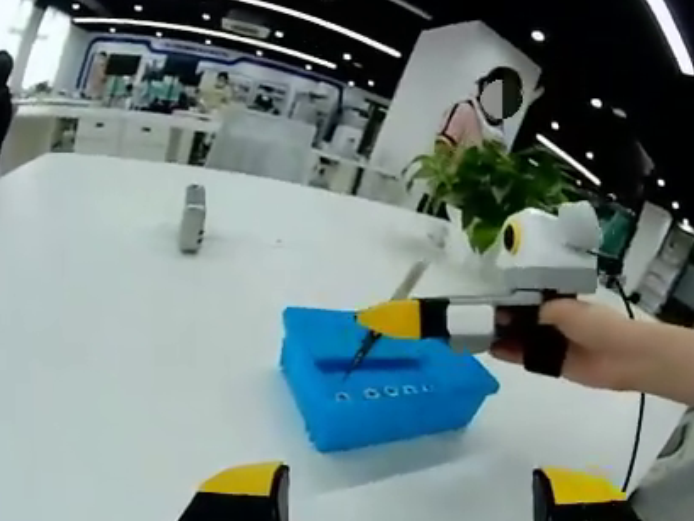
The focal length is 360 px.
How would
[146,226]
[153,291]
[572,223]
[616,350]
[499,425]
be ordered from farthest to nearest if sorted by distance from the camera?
[146,226]
[153,291]
[499,425]
[572,223]
[616,350]

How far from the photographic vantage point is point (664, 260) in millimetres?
3932

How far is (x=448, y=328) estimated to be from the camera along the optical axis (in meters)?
0.228

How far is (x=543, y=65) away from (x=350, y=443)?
4042 mm

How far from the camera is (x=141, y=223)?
504 millimetres

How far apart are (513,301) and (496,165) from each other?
21.85 inches

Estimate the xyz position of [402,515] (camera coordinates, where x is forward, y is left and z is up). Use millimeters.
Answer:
(190, -30, -166)

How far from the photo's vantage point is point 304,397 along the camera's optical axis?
0.245 meters

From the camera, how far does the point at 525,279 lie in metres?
0.238

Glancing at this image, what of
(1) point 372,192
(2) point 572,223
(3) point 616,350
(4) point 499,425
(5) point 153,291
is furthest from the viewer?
(1) point 372,192

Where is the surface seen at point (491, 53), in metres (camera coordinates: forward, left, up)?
(2.679, -1.195, 1.927)

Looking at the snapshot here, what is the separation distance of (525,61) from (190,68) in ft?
13.800

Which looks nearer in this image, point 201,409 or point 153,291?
point 201,409

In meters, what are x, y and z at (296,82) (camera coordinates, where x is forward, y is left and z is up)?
(4.670, 0.819, 2.540)

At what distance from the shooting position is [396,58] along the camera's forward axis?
4638mm

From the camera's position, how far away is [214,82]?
4.410 metres

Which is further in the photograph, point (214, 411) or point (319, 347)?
point (319, 347)

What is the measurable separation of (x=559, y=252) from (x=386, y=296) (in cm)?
32.0

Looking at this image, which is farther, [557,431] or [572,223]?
[557,431]

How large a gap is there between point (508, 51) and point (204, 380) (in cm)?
355.6

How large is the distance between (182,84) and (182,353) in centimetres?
522.5

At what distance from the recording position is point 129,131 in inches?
78.98

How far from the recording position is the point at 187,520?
0.066 m
